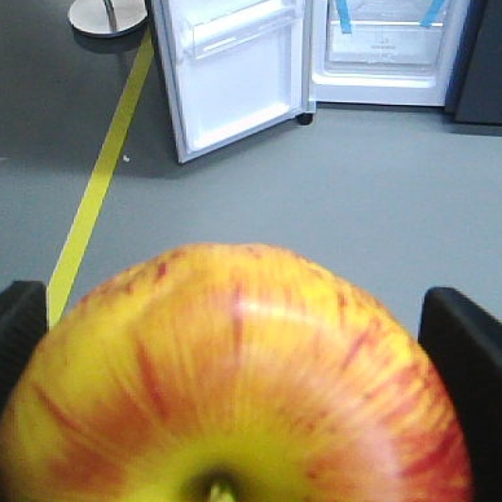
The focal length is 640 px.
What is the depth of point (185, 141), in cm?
152.6
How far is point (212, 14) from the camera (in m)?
1.319
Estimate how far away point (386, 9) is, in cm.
155.1
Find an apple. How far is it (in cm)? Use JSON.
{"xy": [223, 373], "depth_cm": 8.3}
